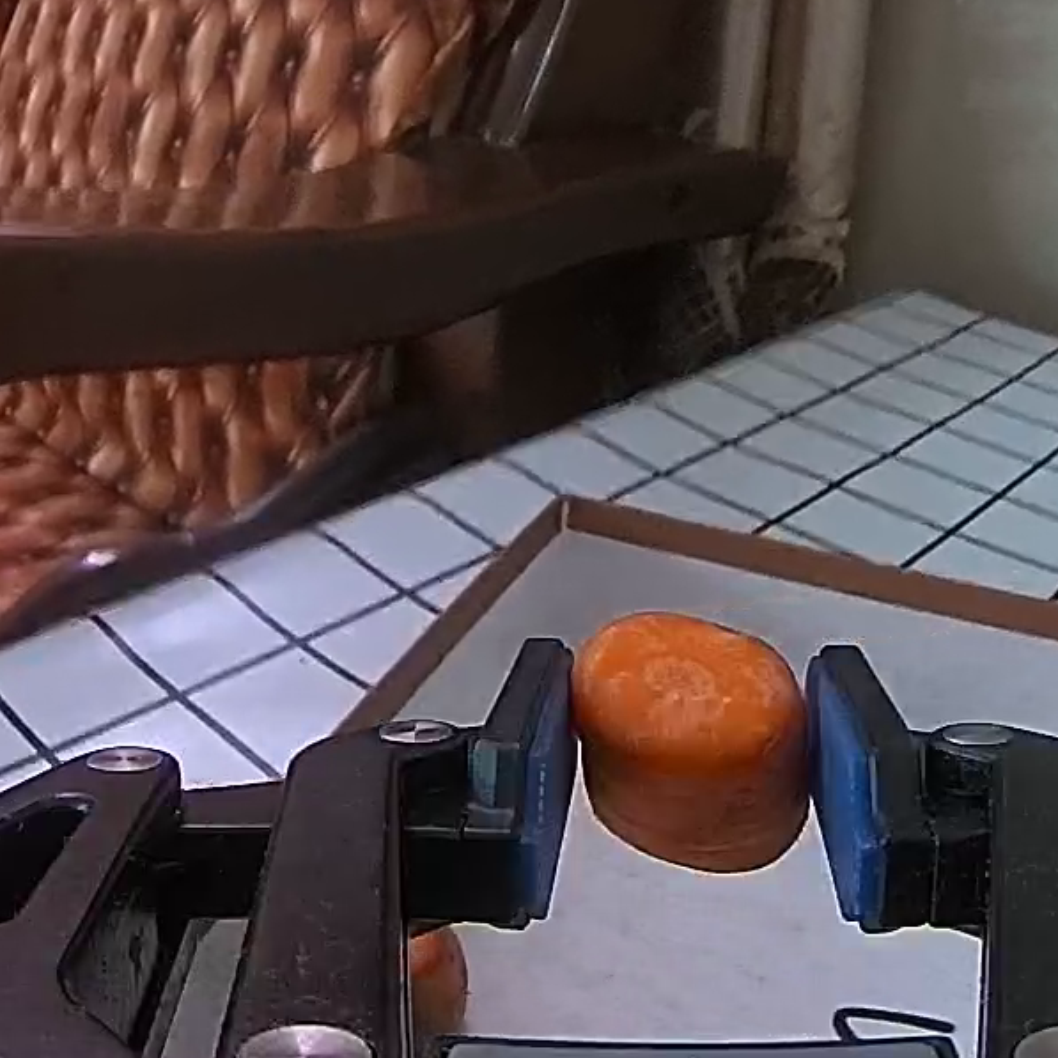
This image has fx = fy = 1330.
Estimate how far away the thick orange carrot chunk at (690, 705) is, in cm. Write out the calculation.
Real size ≈ 2.7 cm
Opposite edges: (690, 615), (690, 867)
Size in pixels = 867 − 615 = 252 px
Distance = focal length × real size / size in pixels = 1330 × 2.7 / 252 = 14.3 cm
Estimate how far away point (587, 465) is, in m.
0.461
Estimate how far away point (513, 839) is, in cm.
10.0
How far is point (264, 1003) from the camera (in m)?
0.065
